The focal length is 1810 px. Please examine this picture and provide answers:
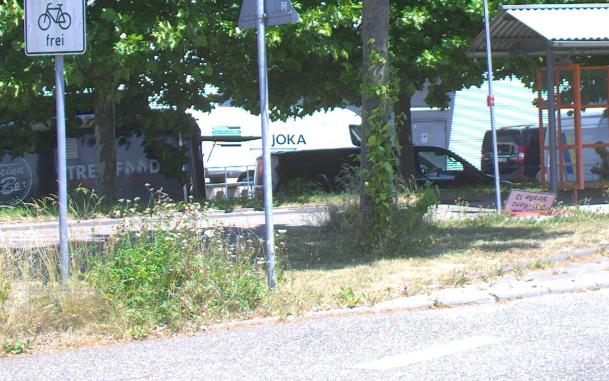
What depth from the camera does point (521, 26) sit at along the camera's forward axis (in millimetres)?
25579

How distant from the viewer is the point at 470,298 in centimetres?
1338

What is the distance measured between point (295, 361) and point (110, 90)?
67.2 feet

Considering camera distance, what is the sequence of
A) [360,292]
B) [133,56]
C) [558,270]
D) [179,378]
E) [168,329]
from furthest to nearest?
[133,56] → [558,270] → [360,292] → [168,329] → [179,378]

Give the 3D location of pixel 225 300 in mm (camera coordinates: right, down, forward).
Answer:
(-558, 772, 12791)

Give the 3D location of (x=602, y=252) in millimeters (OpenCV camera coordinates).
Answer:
(2753, 567, 16734)

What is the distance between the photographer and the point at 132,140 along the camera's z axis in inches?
1115

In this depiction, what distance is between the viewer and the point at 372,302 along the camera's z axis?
1312cm

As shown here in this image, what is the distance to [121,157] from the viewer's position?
2826 cm

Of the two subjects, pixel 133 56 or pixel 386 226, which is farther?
pixel 133 56

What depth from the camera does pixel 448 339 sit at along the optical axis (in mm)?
11658

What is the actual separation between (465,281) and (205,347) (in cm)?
319

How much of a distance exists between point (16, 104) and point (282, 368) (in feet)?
51.9

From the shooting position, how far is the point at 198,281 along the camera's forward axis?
12.7m

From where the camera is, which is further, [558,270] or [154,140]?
[154,140]

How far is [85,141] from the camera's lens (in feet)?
101

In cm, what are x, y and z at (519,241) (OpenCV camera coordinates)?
(223, 52, 1870)

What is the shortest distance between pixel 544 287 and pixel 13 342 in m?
4.26

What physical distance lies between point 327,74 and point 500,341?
18121 mm

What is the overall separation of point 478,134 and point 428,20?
32.2m

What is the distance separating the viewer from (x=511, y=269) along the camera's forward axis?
1517cm

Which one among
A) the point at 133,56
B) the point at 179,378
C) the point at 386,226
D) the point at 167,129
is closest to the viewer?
the point at 179,378

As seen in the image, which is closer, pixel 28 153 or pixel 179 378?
pixel 179 378
